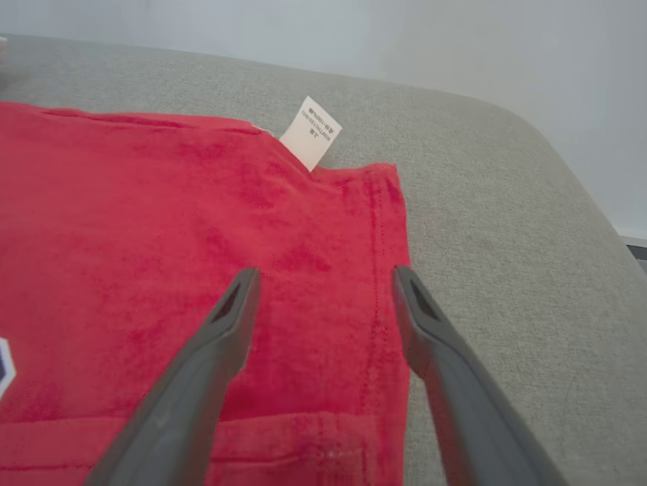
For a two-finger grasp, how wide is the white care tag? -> 2.3 cm.
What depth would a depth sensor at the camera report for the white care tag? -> 17.4 cm.
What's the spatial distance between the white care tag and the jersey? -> 10.4 cm.
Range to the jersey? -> 15.3 cm.
